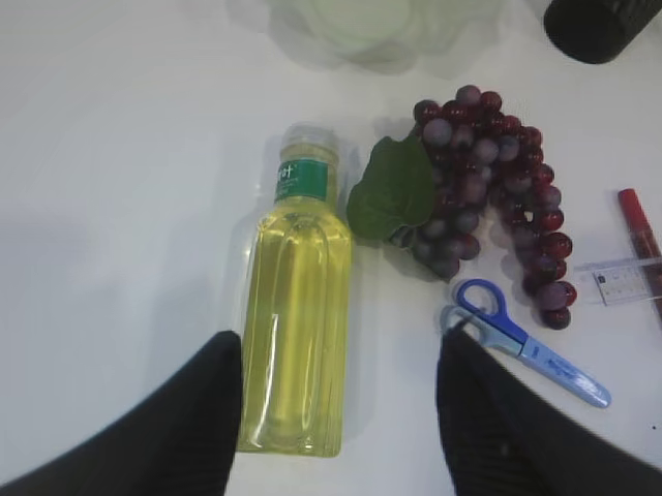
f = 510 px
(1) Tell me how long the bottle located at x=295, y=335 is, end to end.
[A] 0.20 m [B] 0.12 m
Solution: A
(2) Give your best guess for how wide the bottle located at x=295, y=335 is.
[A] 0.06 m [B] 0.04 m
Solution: A
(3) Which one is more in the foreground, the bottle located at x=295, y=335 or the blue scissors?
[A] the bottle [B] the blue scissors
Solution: A
